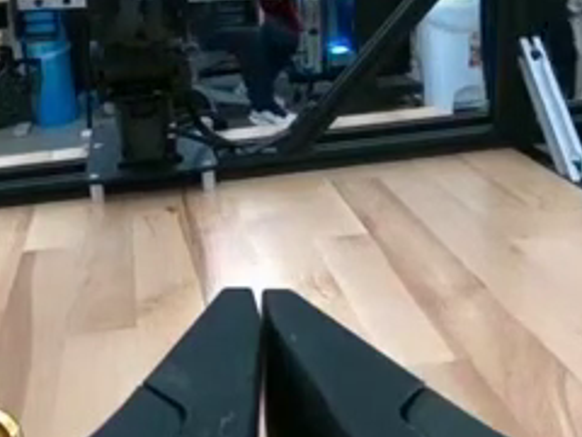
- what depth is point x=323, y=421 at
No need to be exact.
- About 3 in.
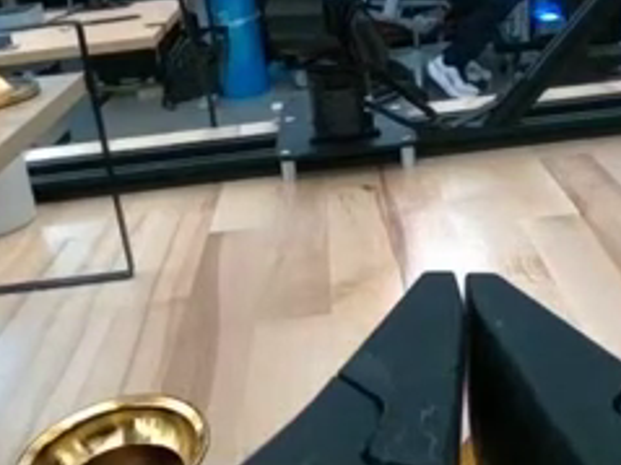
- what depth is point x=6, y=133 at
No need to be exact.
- About 17 in.
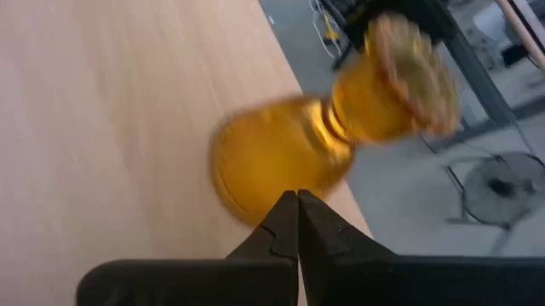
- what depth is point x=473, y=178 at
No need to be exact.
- About 83 in.
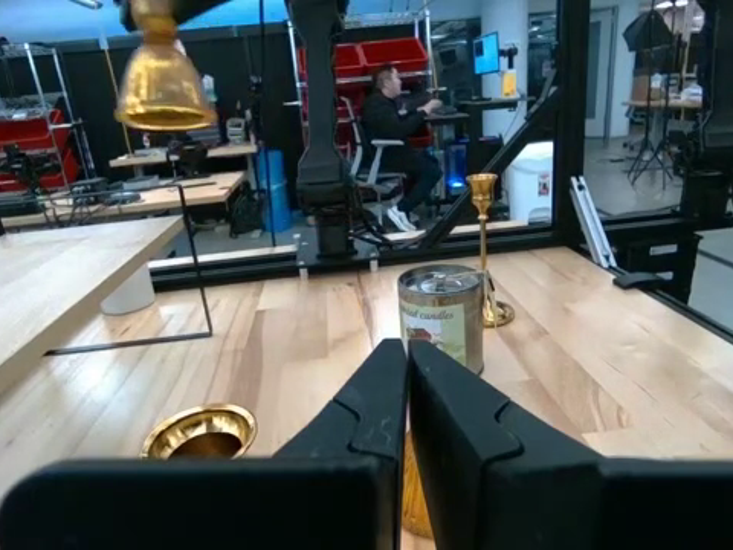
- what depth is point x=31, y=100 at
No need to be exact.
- About 170 in.
